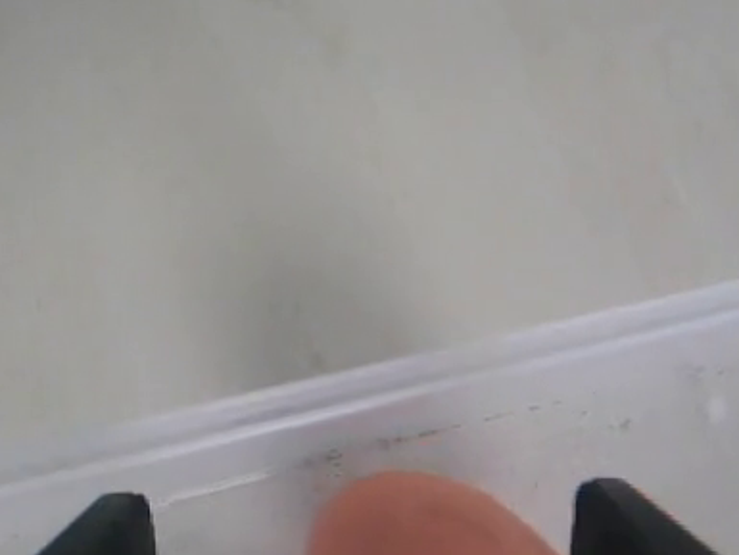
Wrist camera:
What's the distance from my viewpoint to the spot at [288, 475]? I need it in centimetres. About 19.2 cm.
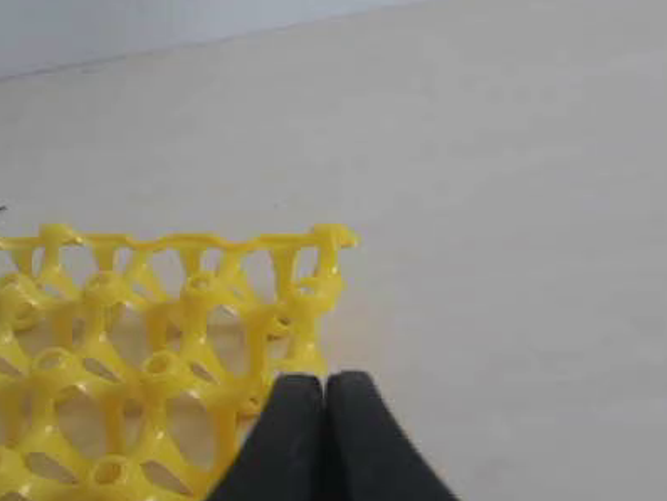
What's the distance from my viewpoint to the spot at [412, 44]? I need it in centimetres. About 60.4 cm.
